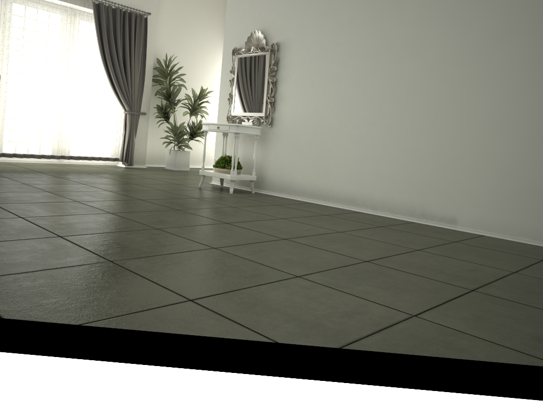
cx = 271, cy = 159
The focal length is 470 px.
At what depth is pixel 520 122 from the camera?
377cm

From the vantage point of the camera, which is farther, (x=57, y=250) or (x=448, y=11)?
(x=448, y=11)

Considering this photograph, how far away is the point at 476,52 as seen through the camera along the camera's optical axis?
4033 millimetres

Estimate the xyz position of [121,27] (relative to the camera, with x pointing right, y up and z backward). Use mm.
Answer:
(-2438, 2141, -7619)

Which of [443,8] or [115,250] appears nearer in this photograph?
[115,250]

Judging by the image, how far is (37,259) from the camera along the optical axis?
210cm

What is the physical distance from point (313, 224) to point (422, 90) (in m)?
1.71

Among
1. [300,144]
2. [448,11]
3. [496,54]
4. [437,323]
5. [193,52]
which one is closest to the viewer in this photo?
[437,323]

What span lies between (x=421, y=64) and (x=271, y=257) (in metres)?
2.73

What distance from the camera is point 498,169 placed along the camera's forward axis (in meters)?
3.88

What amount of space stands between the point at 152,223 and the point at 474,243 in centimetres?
235

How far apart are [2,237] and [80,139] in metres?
5.26

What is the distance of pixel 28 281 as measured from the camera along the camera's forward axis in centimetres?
180

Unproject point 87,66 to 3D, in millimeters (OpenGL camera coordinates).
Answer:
(-2907, 1477, -7408)

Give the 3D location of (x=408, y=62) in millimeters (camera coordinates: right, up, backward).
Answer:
(1310, 928, -4475)

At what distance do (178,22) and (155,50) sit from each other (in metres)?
0.78

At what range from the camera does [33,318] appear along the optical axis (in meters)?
1.46

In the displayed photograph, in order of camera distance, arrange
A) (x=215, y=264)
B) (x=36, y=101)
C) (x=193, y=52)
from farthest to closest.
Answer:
1. (x=193, y=52)
2. (x=36, y=101)
3. (x=215, y=264)

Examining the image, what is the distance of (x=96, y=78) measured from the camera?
7.55 metres

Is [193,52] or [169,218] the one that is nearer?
[169,218]

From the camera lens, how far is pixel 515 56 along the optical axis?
3.82m

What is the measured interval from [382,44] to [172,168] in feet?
15.9

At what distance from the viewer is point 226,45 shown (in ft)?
20.8
